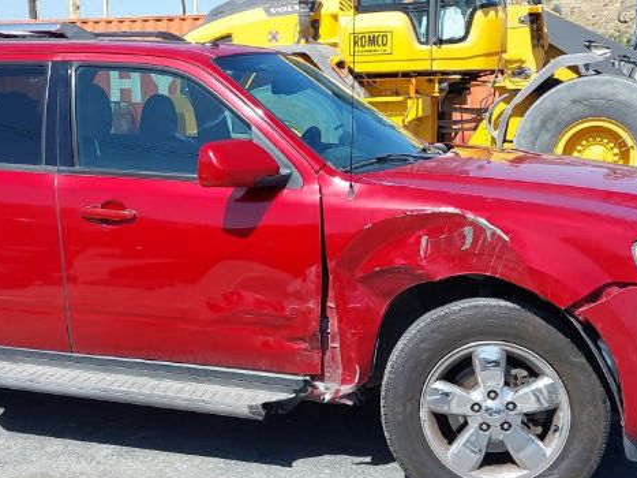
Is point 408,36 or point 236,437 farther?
point 408,36

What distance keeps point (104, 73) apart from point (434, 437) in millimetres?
2216

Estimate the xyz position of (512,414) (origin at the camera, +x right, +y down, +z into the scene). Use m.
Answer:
(0.75, 0.68, 3.69)

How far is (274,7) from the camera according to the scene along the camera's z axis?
1059 centimetres

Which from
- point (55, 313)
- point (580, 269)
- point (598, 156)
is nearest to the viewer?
point (580, 269)

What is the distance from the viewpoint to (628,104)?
28.6ft

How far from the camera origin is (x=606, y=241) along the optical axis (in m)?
3.53

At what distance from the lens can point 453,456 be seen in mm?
3735

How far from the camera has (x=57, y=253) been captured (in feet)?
13.7

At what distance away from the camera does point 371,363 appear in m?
3.92

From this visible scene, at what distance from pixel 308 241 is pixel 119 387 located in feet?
3.63

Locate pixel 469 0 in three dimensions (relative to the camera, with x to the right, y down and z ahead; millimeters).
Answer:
(1474, -2328, 9104)

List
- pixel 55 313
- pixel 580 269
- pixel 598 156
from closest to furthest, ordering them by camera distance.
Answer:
pixel 580 269 → pixel 55 313 → pixel 598 156

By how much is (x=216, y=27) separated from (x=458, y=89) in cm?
299

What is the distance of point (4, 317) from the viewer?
4329 millimetres

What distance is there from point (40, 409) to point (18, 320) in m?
0.90

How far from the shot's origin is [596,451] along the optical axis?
3637 millimetres

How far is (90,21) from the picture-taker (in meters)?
16.2

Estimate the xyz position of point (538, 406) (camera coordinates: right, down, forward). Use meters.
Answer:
(0.84, 0.64, 3.67)

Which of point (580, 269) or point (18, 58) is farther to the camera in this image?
point (18, 58)

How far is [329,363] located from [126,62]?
1693mm

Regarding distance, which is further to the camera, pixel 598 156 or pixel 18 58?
pixel 598 156

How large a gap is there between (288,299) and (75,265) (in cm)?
103
